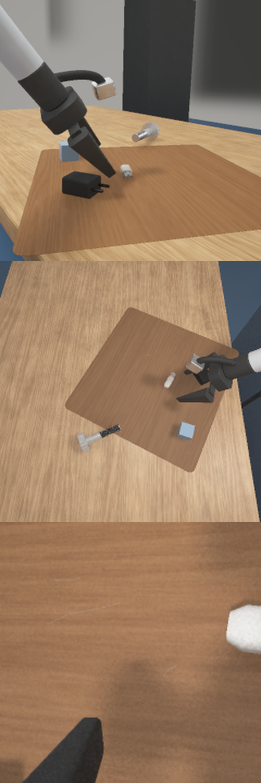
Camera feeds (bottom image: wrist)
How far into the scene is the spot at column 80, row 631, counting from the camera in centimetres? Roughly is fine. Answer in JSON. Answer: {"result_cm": 16}
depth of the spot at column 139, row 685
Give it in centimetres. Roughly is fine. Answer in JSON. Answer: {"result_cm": 14}
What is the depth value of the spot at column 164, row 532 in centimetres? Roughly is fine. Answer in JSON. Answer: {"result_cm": 15}
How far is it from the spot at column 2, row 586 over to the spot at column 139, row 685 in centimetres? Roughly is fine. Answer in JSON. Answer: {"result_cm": 9}
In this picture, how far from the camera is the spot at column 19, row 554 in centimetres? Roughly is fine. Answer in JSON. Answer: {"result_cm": 18}
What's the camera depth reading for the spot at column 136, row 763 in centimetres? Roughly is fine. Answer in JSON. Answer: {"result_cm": 13}
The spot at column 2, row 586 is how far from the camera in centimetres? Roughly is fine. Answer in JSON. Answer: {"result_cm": 18}
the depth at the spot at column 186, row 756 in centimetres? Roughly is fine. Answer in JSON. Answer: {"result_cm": 13}
